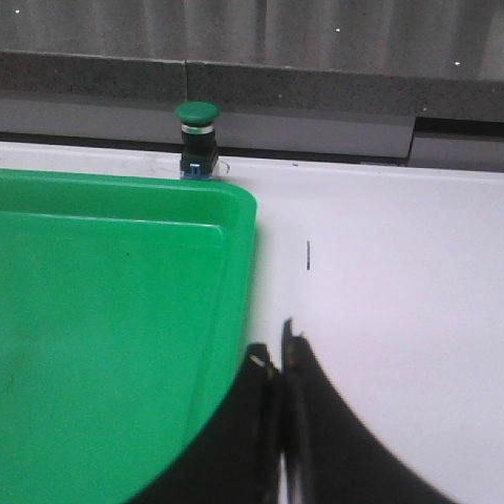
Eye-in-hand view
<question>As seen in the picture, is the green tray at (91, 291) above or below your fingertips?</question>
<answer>Above.</answer>
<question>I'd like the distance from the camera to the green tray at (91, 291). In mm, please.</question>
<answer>Approximately 351 millimeters.</answer>
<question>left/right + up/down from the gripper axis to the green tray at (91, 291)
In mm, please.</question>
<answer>125 millimeters to the left, then 85 millimeters down.</answer>
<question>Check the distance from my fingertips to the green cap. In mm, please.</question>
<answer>Approximately 350 millimeters.</answer>
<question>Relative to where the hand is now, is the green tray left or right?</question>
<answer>Left.</answer>
